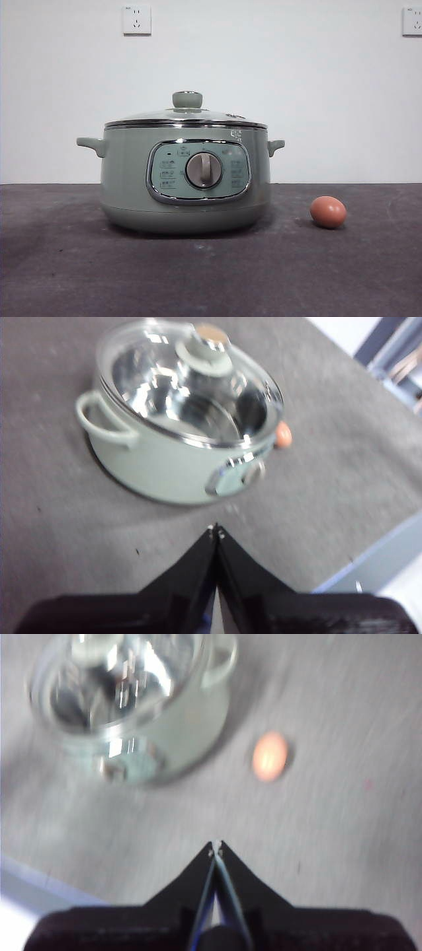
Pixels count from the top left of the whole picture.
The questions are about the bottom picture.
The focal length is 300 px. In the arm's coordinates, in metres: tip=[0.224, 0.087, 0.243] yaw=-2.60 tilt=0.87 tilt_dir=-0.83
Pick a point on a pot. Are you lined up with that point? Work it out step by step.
Pot: pixel (177, 719)
Going straight down, the gripper lands at: (262, 908)
Error right in the image ≈ -0.072 m
Error up in the image ≈ 0.186 m
Image right, in the arm's axes = (cos(yaw), sin(yaw)) = (cos(-2.60), sin(-2.60)) = (-0.857, -0.516)
Image up, in the arm's axes = (-sin(yaw), cos(yaw)) = (0.516, -0.857)
Move = error right × image right + error up × image up = -0.072 × (-0.857, -0.516) + 0.186 × (0.516, -0.857) = (0.158, -0.122) m
Target = tip + move = (0.224, 0.087) + (0.158, -0.122) = (0.382, -0.035) m
Distance to move = √(0.158² + (-0.122)²) = 0.200 m
Lined up (within 0.02 m)? 0.200 ≥ 0.02, so no
